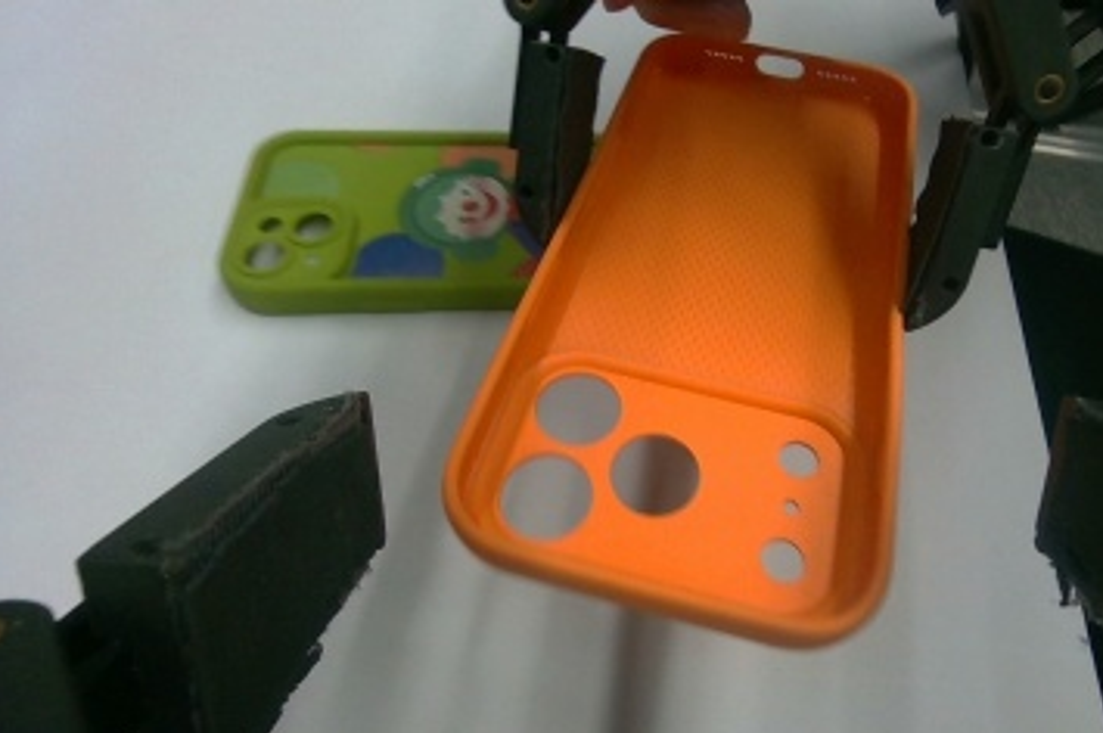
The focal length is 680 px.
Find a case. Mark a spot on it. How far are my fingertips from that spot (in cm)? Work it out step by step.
Where the fingertips would meet: at (706, 417), depth ≈ 11.4 cm
Case: at (706, 340), depth ≈ 14.3 cm
Forward = object depth - fingertip depth = 14.3 - 11.4 = 2.9 cm
Right of the fingertips ≈ 0.2 cm
Down from the fingertips ≈ -1.4 cm
Straight-line distance = sqrt(forward^2 + right^2 + down^2) = sqrt(2.9^2 + 0.2^2 + (-1.4)^2) = 3.2 cm
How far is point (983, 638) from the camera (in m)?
0.187
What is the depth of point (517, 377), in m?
0.132
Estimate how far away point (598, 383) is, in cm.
13.8
